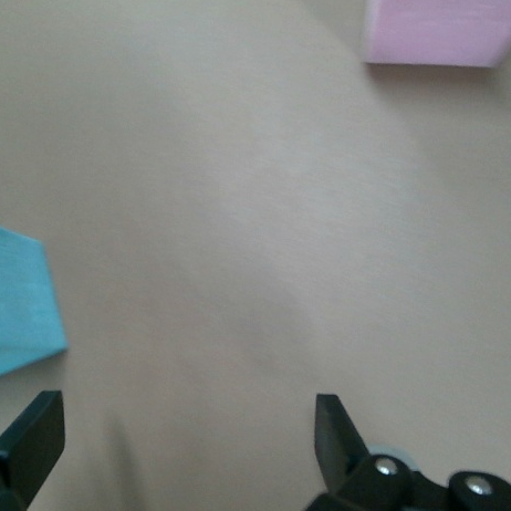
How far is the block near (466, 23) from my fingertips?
Approximately 0.200 meters

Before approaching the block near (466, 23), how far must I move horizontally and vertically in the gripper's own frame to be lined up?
Right: 0.119 meters, up: 0.155 meters

